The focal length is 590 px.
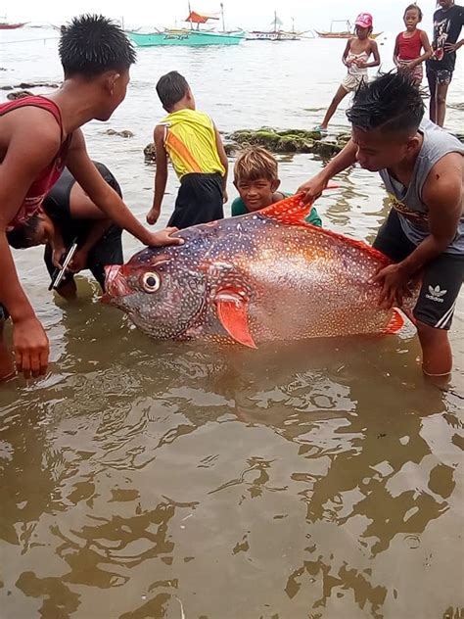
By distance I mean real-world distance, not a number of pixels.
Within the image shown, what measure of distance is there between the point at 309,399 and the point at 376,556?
3.69ft

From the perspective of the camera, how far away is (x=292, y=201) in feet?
12.0

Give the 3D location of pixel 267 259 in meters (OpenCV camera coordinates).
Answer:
(0.22, -0.31, 3.60)

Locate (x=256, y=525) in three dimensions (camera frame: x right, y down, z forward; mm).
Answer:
(100, 864, 2373)

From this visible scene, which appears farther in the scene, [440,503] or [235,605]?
[440,503]

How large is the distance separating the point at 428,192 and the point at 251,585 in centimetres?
204

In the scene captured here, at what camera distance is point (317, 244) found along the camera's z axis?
12.0ft

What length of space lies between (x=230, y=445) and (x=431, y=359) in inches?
53.0

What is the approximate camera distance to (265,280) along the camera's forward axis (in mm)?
3592

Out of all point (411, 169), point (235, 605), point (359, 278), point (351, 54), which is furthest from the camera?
point (351, 54)

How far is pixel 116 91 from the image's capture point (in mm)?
2945

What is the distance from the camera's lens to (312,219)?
15.0 feet

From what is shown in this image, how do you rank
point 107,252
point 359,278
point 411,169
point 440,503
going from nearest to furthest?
point 440,503
point 411,169
point 359,278
point 107,252

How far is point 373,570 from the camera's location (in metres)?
2.18

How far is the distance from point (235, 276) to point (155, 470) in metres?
1.32

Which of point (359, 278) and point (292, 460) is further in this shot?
point (359, 278)

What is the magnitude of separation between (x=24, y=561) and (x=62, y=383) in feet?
4.32

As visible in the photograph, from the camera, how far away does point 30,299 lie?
455cm

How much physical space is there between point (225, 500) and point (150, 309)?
57.5 inches

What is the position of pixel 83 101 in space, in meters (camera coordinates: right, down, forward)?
(-0.72, -1.01, 2.88)

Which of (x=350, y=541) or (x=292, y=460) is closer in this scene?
(x=350, y=541)

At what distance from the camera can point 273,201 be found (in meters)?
4.60

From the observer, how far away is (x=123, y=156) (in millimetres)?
9102
